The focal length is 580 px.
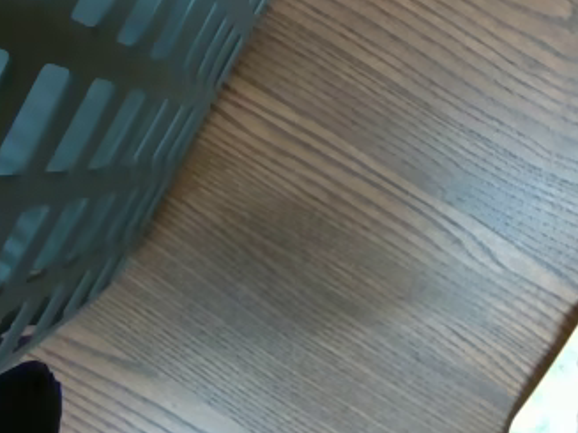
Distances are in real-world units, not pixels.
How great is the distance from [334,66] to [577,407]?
215mm

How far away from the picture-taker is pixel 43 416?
98 millimetres

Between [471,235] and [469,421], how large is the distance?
100 mm

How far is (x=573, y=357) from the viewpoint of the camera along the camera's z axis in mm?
286

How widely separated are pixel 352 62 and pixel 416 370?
168 millimetres

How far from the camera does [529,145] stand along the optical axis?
28.8cm

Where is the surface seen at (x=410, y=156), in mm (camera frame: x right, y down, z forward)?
(65, -32, 298)

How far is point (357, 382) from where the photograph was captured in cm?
31.2

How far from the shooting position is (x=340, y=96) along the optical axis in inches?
11.84

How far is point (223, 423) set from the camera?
0.325 metres

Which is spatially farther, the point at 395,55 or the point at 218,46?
the point at 395,55

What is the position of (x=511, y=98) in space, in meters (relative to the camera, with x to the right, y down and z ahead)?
(0.117, -0.062, 0.288)

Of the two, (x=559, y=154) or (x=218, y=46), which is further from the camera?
(x=559, y=154)

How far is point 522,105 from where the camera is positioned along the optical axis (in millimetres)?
287

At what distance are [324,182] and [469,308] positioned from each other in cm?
10.2

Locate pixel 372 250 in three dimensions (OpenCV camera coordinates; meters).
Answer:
(0.045, 0.018, 0.305)

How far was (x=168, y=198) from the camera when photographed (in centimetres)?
31.9

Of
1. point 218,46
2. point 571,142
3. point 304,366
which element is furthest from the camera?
point 304,366

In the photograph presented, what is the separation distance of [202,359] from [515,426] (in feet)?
0.565

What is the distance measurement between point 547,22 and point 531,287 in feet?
0.458

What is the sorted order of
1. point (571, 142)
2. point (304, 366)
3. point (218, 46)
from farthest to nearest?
point (304, 366) > point (571, 142) > point (218, 46)

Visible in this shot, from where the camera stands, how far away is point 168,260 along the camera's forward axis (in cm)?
32.2
